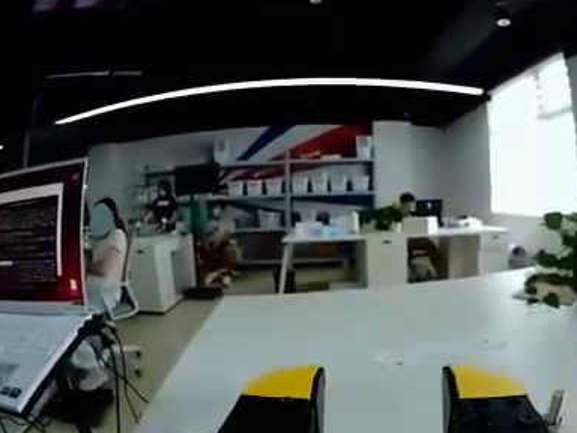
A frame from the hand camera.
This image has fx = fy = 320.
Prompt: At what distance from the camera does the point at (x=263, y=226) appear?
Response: 5.46 m

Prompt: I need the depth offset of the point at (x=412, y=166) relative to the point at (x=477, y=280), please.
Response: 4.39 m

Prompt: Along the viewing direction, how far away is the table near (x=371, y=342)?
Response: 0.68 m

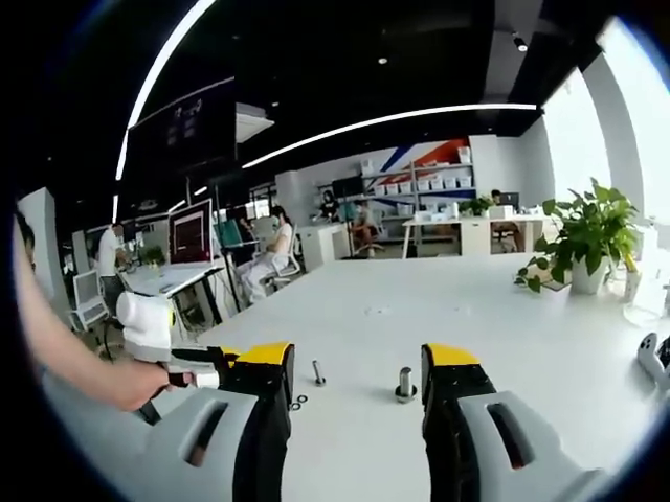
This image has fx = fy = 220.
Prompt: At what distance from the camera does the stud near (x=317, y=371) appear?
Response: 0.36 m

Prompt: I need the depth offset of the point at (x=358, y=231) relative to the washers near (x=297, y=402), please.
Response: 4.06 m

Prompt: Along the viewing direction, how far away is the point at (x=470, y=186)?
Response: 4.07 m

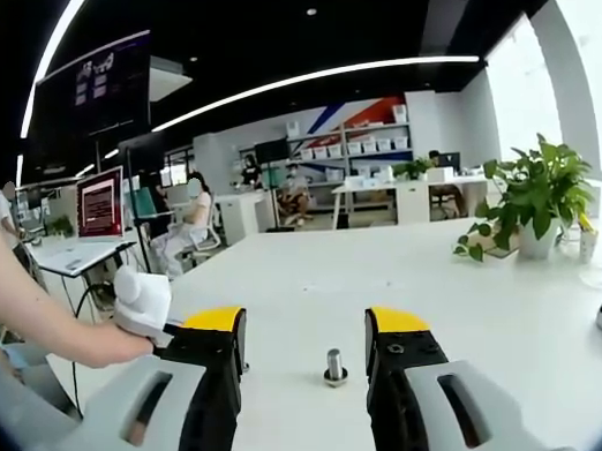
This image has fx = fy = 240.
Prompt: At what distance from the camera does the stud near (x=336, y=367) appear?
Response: 0.30 m

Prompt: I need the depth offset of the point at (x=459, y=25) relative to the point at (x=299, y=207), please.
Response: -2.89 m

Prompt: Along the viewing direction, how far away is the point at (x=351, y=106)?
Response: 5.01 m

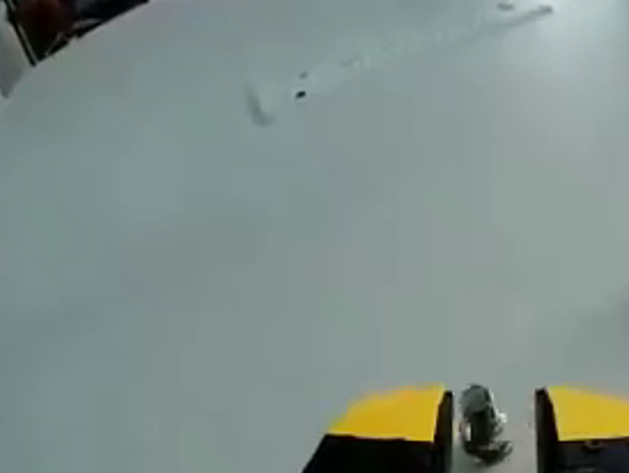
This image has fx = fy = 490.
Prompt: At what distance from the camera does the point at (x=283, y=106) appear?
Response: 0.41 m

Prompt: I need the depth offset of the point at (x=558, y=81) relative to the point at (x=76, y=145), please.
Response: -0.17 m

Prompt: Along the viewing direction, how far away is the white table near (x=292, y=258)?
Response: 0.29 m

